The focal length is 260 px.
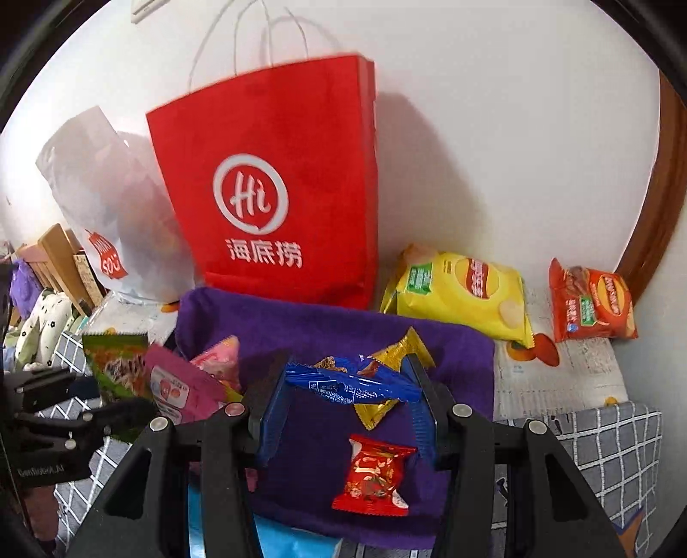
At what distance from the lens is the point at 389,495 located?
5.87 inches

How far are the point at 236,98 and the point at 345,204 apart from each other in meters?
0.134

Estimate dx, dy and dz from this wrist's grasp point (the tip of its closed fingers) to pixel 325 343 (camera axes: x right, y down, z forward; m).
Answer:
(-0.027, 0.018, 0.150)

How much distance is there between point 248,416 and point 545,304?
411 mm

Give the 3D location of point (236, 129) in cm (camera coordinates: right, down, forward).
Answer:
(-9.6, -13.9, 17.9)

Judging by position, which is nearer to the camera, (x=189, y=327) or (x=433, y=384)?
(x=433, y=384)

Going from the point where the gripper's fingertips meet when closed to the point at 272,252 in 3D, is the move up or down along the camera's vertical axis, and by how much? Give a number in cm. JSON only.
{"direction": "up", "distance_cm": 7.8}

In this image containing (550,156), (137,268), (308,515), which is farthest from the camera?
(137,268)

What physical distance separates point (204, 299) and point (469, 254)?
1.187 ft

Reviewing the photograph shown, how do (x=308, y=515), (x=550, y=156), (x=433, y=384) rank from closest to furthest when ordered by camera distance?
(x=433, y=384) < (x=308, y=515) < (x=550, y=156)

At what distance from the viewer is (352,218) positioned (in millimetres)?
219

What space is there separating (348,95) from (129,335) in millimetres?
228

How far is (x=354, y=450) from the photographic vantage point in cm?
18.7

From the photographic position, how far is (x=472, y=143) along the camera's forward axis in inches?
9.84

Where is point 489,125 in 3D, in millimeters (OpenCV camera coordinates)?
(163, -193, 229)

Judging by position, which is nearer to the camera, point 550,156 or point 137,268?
point 550,156

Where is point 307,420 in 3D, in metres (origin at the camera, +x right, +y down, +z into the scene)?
(-0.038, 0.117, 0.219)

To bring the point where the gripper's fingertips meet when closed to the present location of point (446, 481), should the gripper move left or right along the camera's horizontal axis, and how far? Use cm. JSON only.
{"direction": "right", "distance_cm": 7.8}

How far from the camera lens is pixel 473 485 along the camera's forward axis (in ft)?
0.149

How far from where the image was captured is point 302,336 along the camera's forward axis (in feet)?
0.935

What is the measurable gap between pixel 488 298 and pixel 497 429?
0.787 ft

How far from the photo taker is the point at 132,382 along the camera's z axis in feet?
0.404

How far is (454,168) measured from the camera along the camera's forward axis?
277 mm

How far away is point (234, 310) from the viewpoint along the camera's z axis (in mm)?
300

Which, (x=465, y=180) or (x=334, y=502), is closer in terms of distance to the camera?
(x=334, y=502)

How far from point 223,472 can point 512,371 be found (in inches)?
11.39

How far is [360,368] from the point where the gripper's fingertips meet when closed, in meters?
0.021
